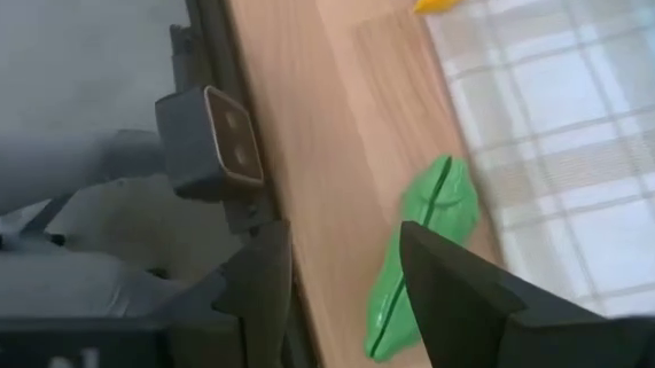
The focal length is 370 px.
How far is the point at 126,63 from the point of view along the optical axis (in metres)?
1.13

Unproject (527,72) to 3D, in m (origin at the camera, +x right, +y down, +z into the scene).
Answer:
(0.100, -0.056, 0.186)

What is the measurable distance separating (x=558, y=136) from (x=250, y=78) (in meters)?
0.17

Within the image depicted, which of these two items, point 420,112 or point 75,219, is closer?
point 420,112

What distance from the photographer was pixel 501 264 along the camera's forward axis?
7.2cm

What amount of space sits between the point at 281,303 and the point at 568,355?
0.06 m

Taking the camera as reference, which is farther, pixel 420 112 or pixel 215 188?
pixel 420 112

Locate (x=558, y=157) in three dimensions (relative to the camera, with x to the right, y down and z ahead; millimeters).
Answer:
(110, -13, 178)

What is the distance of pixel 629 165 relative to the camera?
0.17m

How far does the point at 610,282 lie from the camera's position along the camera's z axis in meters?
0.17

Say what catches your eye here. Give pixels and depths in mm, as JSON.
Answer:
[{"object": "green pod", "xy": [454, 209], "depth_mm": 162}]

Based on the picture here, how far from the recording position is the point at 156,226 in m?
0.99

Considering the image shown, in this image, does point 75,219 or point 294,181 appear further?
point 75,219

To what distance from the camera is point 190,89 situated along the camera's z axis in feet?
0.52

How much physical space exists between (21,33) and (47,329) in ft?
5.51

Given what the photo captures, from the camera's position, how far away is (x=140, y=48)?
1128 millimetres

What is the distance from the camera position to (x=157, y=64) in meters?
1.11

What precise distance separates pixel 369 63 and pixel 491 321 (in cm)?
16.8
